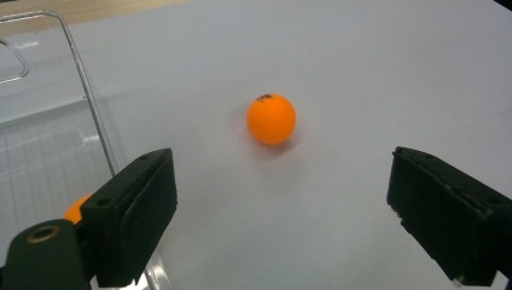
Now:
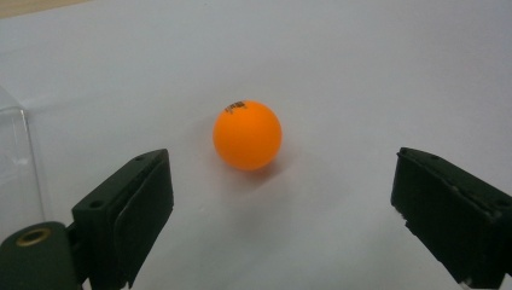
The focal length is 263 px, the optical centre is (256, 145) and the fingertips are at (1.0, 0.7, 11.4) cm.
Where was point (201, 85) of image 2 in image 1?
[232, 81]
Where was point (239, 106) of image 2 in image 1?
[267, 97]
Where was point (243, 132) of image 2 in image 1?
[270, 116]
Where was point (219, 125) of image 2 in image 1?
[251, 110]
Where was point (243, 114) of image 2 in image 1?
[270, 103]
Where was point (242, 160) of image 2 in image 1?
[265, 137]
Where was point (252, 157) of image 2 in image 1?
[274, 135]
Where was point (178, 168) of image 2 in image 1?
[218, 142]
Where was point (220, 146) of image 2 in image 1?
[251, 126]
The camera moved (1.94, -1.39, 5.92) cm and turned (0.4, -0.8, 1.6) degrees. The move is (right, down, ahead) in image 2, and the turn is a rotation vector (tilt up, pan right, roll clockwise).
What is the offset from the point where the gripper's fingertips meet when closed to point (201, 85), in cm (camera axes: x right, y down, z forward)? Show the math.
Same point in image 1: (232, 81)
Lens distortion: small
With the camera's turn undone = (232, 81) rotated by (-0.4, 0.8, -1.6) degrees = (234, 84)
Shift in x = 234 - 201 = 33 px
Pixels from centre = 234 - 256 = -22 px
Depth = (focal length * move right - pixels from centre * move ahead) / shift = (263 * 1.94 - (-22) * 5.92) / 33 = (510.22 - (-130.24)) / 33 = 640.46 / 33 = 19.4 cm
Right of the camera = (x - centre x) * depth / focal length = (201 - 256) * 19.4 / 263 = -4.1 cm
Down from the camera = (y - centre y) * depth / focal length = (85 - 145) * 19.4 / 263 = -4.4 cm
From the fingertips = (right, down, depth) - fingertips = (-4.1, -4.4, 19.4) - (1.0, 0.7, 11.4) = (-5.1, -5.1, 8.0) cm
Between the fingers? no
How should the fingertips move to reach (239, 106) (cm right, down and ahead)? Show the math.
Same point in image 1: (267, 97)
Lens distortion: small
With the camera's turn undone = (267, 97) rotated by (-0.4, 0.8, -1.6) degrees = (269, 99)
Shift in x = 269 - 239 = 30 px
Pixels from centre = 269 - 256 = 13 px
Depth = (focal length * move right - pixels from centre * move ahead) / shift = (263 * 1.94 - 13 * 5.92) / 30 = (510.22 - 76.96) / 30 = 433.26 / 30 = 14.4 cm
Right of the camera = (x - centre x) * depth / focal length = (239 - 256) * 14.4 / 263 = -0.9 cm
Down from the camera = (y - centre y) * depth / focal length = (106 - 145) * 14.4 / 263 = -2.1 cm
From the fingertips = (right, down, depth) - fingertips = (-0.9, -2.1, 14.4) - (1.0, 0.7, 11.4) = (-1.9, -2.8, 3.0) cm
Between the fingers? no
